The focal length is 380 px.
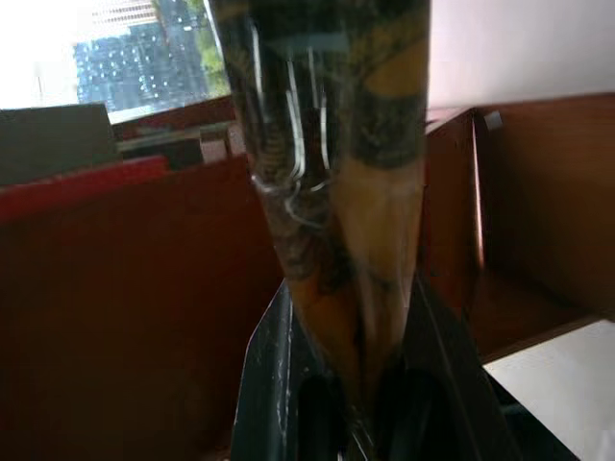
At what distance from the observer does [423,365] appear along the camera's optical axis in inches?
2.39

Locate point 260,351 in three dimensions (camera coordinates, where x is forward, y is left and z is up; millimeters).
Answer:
(65, 8, -21)

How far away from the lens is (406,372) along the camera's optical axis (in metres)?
0.061

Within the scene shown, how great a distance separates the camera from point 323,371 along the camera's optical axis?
2.46 inches

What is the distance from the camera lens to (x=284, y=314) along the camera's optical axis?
70 millimetres

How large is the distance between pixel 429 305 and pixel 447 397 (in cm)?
1.8

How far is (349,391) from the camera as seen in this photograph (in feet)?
0.210

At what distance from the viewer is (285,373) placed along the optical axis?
6.1 cm

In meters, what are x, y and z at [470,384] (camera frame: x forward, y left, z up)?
(0.059, -0.026, -0.024)

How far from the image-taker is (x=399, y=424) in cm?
6.0

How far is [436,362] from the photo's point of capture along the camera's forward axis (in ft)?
0.201

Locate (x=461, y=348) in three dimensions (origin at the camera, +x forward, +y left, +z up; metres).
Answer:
(0.064, -0.026, -0.020)

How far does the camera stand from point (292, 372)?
0.061 m
